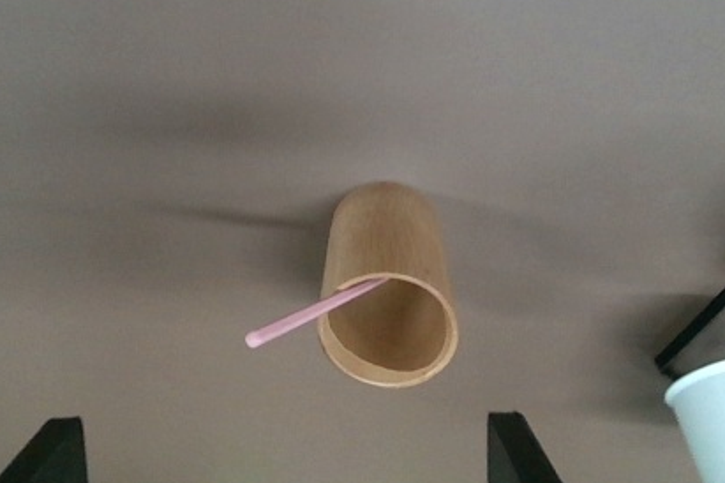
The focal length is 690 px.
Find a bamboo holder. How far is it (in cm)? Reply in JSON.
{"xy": [394, 337], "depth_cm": 44.2}
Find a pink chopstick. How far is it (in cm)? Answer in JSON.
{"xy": [327, 304], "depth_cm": 36.8}
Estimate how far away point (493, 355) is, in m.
0.547
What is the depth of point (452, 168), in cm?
48.6
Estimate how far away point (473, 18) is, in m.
0.443
